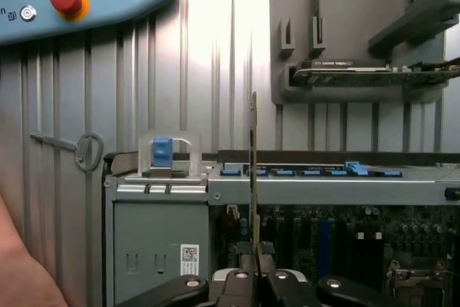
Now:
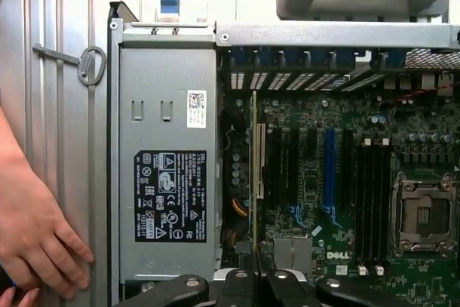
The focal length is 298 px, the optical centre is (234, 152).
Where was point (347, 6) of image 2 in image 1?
[342, 94]
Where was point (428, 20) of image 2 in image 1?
[422, 106]
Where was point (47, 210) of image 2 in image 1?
[47, 297]
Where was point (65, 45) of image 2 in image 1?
[62, 130]
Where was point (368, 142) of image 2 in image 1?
[361, 237]
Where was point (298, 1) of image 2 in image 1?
[292, 93]
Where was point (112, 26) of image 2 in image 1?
[106, 184]
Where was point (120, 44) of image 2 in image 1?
[114, 201]
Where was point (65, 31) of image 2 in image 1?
[62, 115]
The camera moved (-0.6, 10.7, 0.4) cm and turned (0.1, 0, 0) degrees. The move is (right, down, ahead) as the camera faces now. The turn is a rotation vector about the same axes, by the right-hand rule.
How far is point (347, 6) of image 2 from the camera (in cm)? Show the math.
Match in image 1: (342, 94)
Lens distortion: small
Without the rotation = (342, 94) rotated by (-0.1, 0, 0) degrees = (342, 95)
Parallax in y = 95 − 6 = 89 px
Pixels from centre = 95 − 152 = -57 px
Depth = (focal length × move down − pixels from centre × move ahead) ÷ parallax = (298 × 10.7 − (-57) × 0.4) ÷ 89 = (3188.6 − (-22.8)) ÷ 89 = 3211.4 ÷ 89 = 36.1 cm
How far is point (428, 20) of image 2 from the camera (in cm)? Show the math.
Match in image 1: (422, 106)
Lens distortion: small
Without the rotation = (422, 106) rotated by (-0.1, 0, 0) degrees = (422, 107)
Parallax in y = 107 − 20 = 87 px
Pixels from centre = 107 − 152 = -45 px
Depth = (focal length × move down − pixels from centre × move ahead) ÷ parallax = (298 × 10.7 − (-45) × 0.4) ÷ 87 = (3188.6 − (-18)) ÷ 87 = 3206.6 ÷ 87 = 36.9 cm
